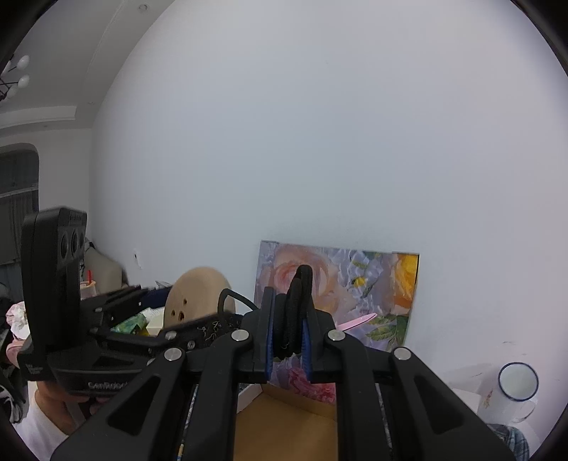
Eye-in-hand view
Prompt: In terms of distance to the camera, which is greater: the surface at (x=138, y=245) or the surface at (x=355, y=204)?
Response: I'd go with the surface at (x=138, y=245).

Prompt: Where along the depth axis is the surface at (x=382, y=299), counting from the camera?
Response: 29.1 cm from the camera.

Prompt: What's the distance between the surface at (x=138, y=245) and the surface at (x=382, y=299)?
Response: Approximately 101.2 cm.

Prompt: At what distance from the camera does the surface at (x=250, y=176) appear?
Response: It's roughly 45.7 cm from the lens.

Prompt: How far from the camera would you say the surface at (x=263, y=252) is?
Response: About 43.5 cm.

Prompt: Between the surface at (x=313, y=211) and the surface at (x=250, y=176), how far is it?
Response: Around 16.5 cm.

